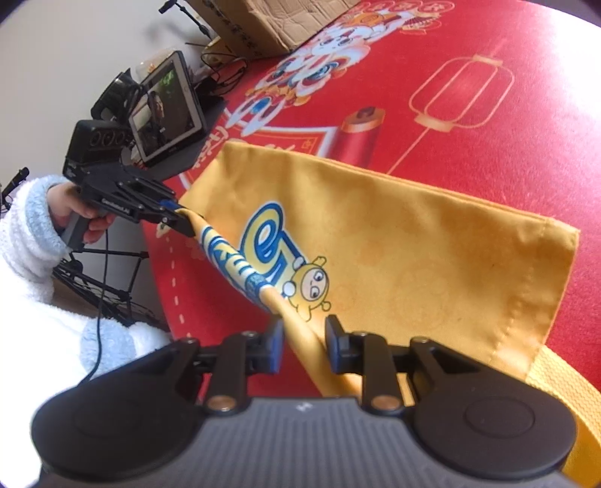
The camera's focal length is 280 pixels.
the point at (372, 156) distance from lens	0.241 m.
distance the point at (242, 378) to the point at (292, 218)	0.195 m.
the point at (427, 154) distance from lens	0.211 m.
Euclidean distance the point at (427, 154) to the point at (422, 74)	0.139 m.
